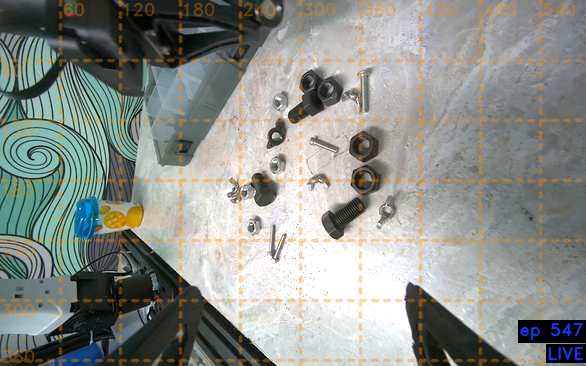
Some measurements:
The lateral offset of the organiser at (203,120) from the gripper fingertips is 17 centimetres left.
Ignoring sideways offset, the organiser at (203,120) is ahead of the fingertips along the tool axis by 30 centimetres.
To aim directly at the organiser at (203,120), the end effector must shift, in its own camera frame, up.
